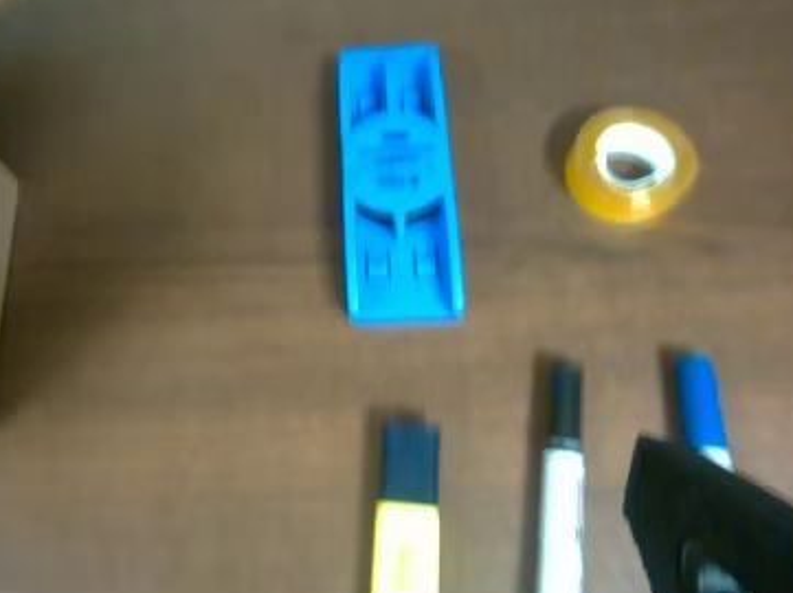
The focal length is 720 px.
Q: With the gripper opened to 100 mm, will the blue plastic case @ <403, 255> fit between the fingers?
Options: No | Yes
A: Yes
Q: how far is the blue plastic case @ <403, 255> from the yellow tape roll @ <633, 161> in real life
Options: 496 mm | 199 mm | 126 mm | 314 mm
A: 126 mm
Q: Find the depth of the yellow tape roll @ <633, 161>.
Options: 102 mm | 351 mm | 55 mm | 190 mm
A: 351 mm
